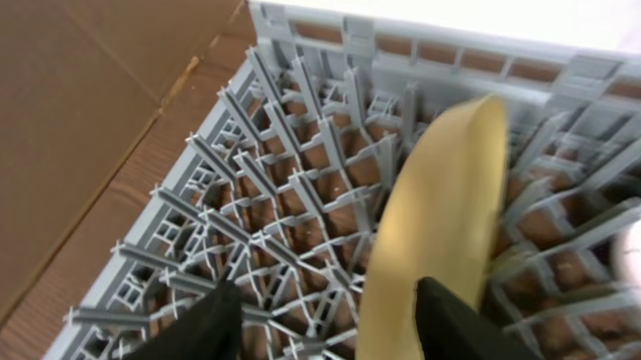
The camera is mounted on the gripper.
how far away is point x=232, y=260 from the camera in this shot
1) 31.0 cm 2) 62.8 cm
1)
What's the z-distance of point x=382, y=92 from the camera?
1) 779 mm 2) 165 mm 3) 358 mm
3)
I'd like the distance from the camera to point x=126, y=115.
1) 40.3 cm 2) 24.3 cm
1)
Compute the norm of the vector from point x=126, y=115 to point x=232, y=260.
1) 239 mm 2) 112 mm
1)
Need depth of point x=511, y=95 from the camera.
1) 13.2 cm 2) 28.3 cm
2)
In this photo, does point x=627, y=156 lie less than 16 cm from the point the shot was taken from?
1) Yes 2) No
2)
